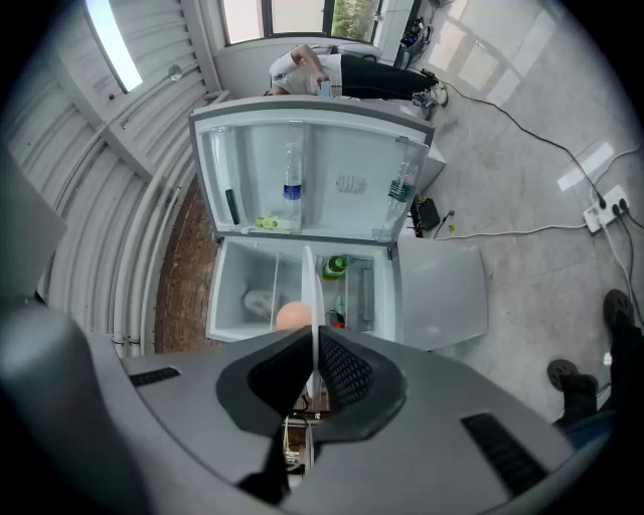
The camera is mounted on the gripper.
Input: How far away does the surface at (231, 280) sit from the point where this was shot?
Output: 690 millimeters
Input: Is the surface at (339, 344) nearer to the point the photo was taken from than the surface at (288, 152)? (Y/N)
Output: Y
Input: Estimate the distance from the camera to the surface at (424, 299).
Output: 583 millimeters
